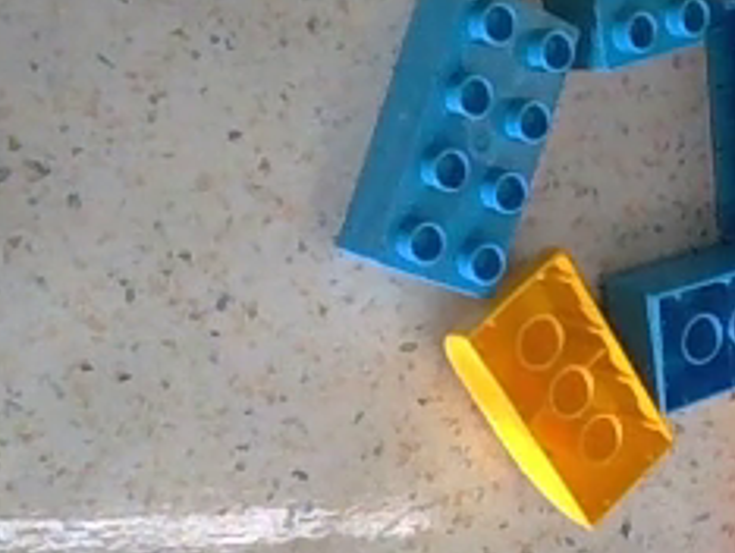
A crop window starts centred on the image; to move it farther from the yellow brick at (563, 384), should it slide right or left? Return JSON.
=> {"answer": "left"}
Measuring x from the photo's centre, increasing to the left, is the yellow brick at (563, 384)'s horizontal error positive or negative? Return JSON.
=> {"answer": "negative"}
